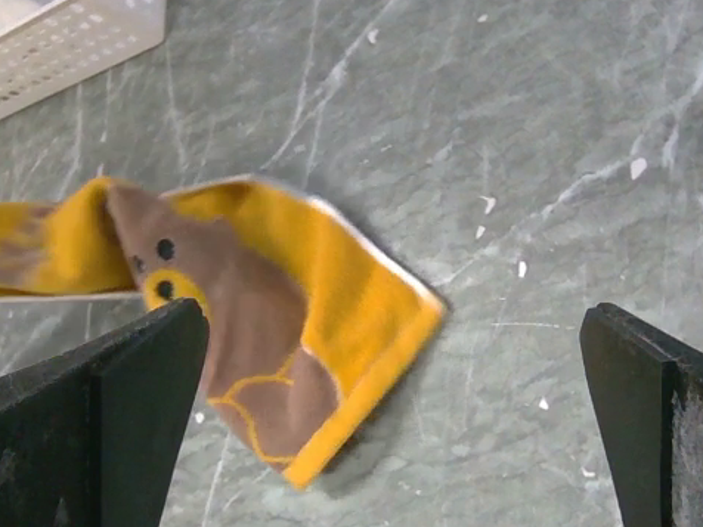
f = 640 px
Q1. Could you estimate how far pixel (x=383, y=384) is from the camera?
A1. 0.338 metres.

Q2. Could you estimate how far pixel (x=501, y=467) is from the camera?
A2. 0.306 metres.

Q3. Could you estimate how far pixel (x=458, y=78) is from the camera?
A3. 0.365 metres.

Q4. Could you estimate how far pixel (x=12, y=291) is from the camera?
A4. 0.368 metres.

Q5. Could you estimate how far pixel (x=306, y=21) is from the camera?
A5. 0.444 metres.

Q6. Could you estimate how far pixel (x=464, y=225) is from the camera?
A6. 0.344 metres.

